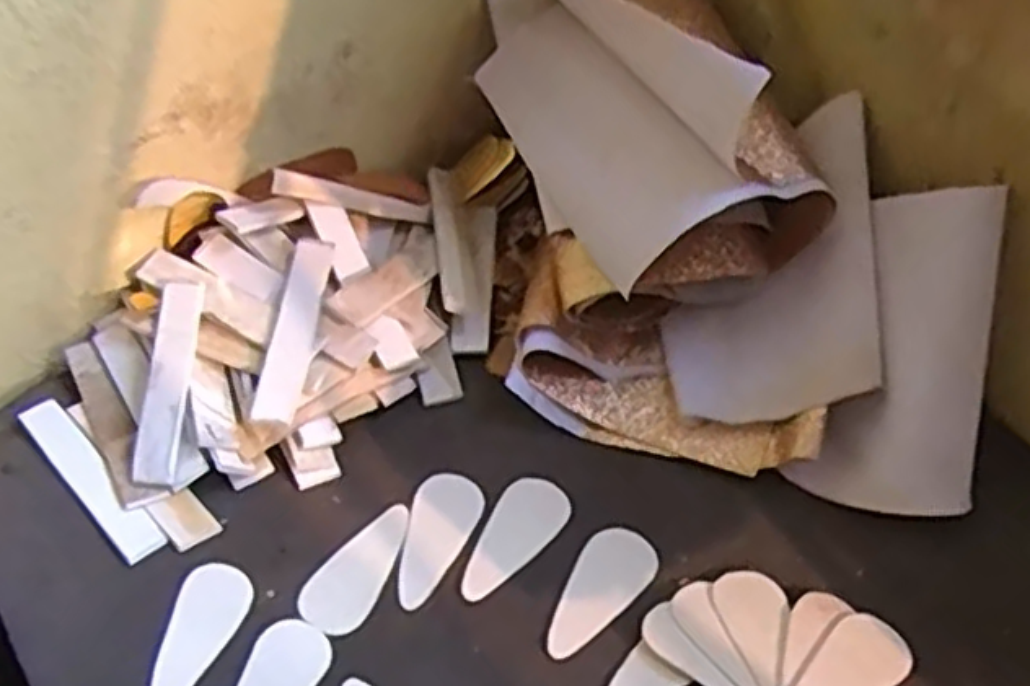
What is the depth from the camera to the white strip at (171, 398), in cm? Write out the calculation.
Edge pixels: (175, 280), (165, 488)
Physical size parallel to the image plane ~ 10.2 cm
Size in the image = sqrt((175 - 165)**2 + (488 - 280)**2) = 208 px
Focal length ~ 960 px
Distance = focal length * physical size / size in the image = 960 * 10.2 / 208 = 47.1 cm
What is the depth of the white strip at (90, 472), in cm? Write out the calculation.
Edge pixels: (33, 404), (151, 556)
Physical size parallel to the image plane ~ 9.3 cm
Size in the image = sqrt((151 - 33)**2 + (556 - 404)**2) = 192 px
Distance = focal length * physical size / size in the image = 960 * 9.3 / 192 = 46.5 cm
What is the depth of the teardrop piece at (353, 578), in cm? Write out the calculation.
Edge pixels: (406, 507), (315, 628)
Physical size parallel to the image plane ~ 6.9 cm
Size in the image = sqrt((406 - 315)**2 + (628 - 507)**2) = 151 px
Distance = focal length * physical size / size in the image = 960 * 6.9 / 151 = 43.9 cm
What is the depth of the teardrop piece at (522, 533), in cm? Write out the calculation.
Edge pixels: (559, 487), (461, 594)
Physical size parallel to the image plane ~ 6.7 cm
Size in the image = sqrt((559 - 461)**2 + (594 - 487)**2) = 145 px
Distance = focal length * physical size / size in the image = 960 * 6.7 / 145 = 44.4 cm
